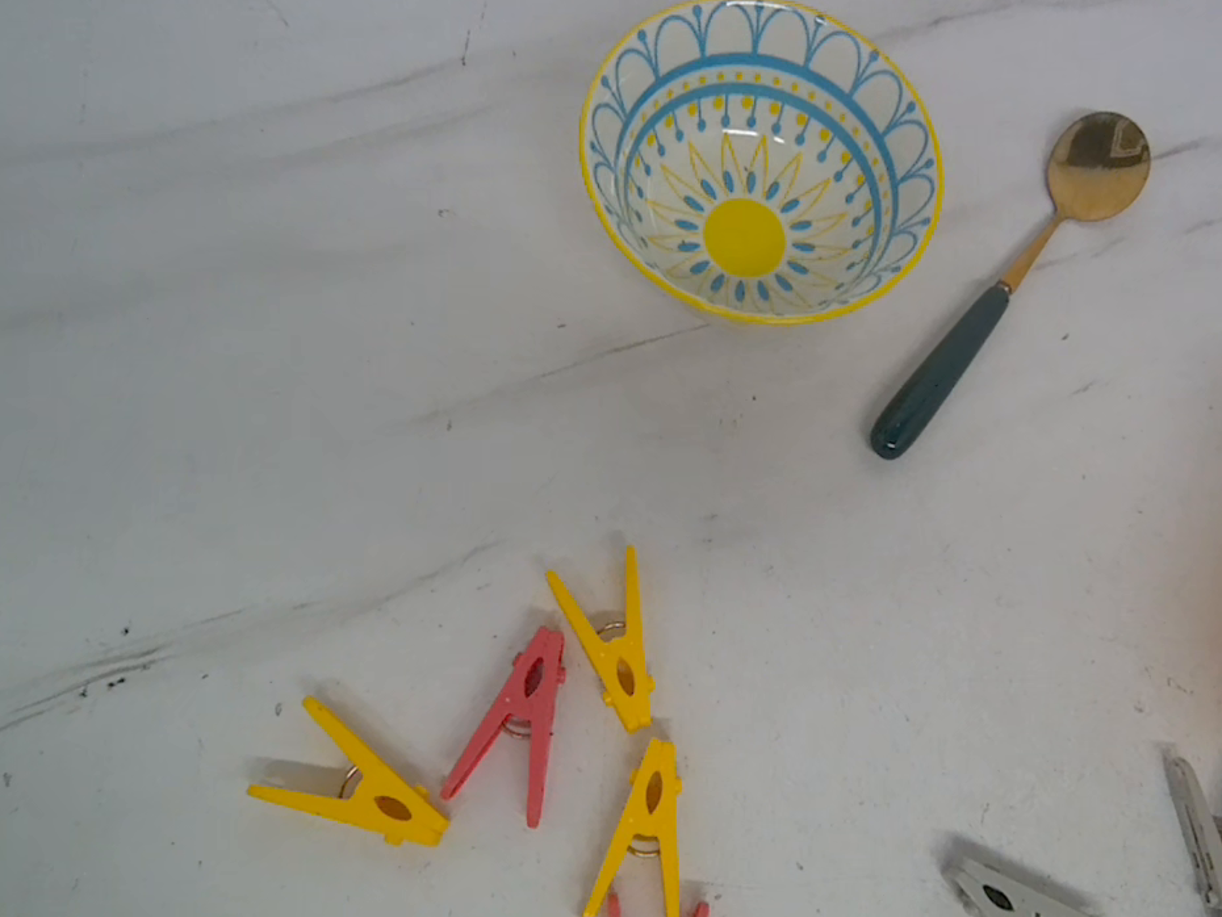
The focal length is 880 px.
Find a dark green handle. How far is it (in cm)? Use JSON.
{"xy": [905, 418], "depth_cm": 32.1}
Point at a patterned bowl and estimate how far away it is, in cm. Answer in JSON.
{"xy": [757, 143], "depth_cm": 33.7}
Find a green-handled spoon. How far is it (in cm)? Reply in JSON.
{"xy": [1099, 155], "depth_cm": 35.9}
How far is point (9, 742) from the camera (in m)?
0.253
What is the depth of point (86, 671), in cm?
26.1
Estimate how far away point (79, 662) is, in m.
0.261
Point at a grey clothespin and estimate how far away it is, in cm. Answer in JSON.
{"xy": [1213, 833], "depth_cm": 29.9}
